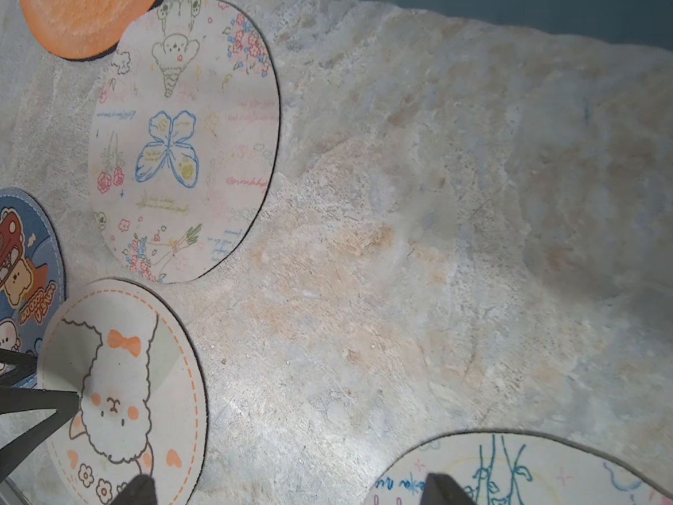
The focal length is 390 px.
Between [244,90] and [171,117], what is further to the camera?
[171,117]

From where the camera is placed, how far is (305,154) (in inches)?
9.20

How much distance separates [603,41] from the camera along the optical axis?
0.188 m

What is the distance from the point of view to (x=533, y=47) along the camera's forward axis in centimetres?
19.6

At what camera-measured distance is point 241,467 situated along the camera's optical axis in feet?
0.784

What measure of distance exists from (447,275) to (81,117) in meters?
0.312

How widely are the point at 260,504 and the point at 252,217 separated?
16.9 centimetres

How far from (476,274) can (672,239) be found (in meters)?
0.073

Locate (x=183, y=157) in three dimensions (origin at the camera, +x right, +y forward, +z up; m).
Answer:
(-0.110, 0.265, 0.062)

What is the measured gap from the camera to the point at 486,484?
192 mm

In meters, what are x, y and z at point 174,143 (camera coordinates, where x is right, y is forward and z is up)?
(-0.119, 0.269, 0.073)

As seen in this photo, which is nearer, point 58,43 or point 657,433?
point 657,433

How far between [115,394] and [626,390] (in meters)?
0.315

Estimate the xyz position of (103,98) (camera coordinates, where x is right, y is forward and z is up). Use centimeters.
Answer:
(-19.0, 29.6, 11.6)

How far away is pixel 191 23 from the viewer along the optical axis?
0.872ft

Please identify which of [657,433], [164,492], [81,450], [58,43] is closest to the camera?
[657,433]

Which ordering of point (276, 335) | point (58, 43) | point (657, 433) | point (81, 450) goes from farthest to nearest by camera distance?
point (58, 43) > point (81, 450) > point (276, 335) > point (657, 433)

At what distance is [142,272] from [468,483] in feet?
0.796

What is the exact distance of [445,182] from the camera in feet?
0.676

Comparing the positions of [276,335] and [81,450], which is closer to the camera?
[276,335]

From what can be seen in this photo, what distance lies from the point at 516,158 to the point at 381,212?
0.067 meters

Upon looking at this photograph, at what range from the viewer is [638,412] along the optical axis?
0.579ft

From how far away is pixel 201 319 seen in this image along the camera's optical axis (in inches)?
10.05
